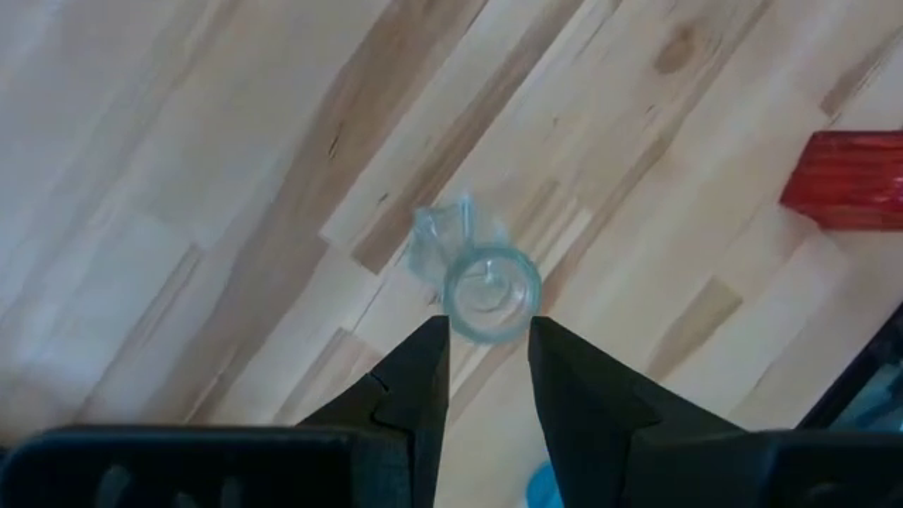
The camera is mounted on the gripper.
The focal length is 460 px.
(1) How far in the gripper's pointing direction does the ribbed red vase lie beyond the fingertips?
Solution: ~173 millimetres.
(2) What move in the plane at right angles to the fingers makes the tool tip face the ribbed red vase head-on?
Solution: Right 222 millimetres; up 4 millimetres.
